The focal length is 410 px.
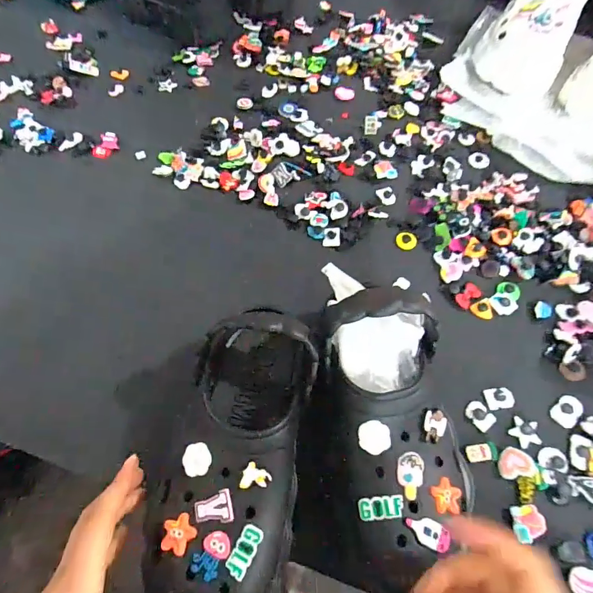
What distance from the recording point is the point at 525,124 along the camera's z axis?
1.950ft

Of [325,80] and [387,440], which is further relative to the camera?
[325,80]

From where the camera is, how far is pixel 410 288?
1.522ft

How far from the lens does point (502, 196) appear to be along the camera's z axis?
1.747 ft

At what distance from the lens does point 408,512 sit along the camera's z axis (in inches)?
11.40

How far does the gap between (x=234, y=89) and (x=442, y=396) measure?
0.538 metres

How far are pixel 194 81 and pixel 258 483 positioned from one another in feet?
1.987

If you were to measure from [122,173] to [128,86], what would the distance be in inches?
7.32

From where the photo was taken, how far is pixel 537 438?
38.4 centimetres

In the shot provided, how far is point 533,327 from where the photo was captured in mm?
446

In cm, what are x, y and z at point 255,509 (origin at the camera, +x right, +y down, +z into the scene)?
(-2.8, 14.8, 29.0)

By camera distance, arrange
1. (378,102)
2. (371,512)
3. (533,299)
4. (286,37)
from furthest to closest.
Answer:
(286,37) > (378,102) > (533,299) > (371,512)

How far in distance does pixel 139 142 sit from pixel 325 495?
0.509 metres

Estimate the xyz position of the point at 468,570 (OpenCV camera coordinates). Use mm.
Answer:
(97, 155, 234)

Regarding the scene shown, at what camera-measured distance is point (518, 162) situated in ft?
1.849

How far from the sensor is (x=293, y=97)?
63.4 centimetres

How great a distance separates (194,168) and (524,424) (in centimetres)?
48.1

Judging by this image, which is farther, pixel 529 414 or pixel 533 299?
pixel 533 299

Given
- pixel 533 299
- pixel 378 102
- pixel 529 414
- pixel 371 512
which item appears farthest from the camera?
pixel 378 102

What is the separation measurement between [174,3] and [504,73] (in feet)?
1.682

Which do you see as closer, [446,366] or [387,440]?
[387,440]

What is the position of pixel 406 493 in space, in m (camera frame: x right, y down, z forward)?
(0.078, 0.140, 0.294)

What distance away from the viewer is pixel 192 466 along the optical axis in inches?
11.88
